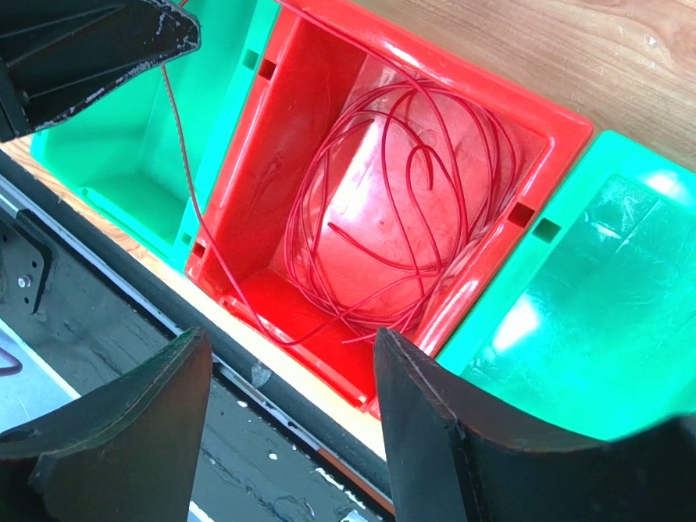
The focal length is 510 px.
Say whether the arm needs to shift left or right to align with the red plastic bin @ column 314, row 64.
right
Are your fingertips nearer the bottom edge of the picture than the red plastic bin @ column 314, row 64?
yes
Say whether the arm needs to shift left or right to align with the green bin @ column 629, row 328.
right
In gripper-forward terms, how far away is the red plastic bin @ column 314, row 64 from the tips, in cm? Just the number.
13.2
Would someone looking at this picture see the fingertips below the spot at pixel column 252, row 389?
no
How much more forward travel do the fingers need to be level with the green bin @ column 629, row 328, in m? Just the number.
0.049
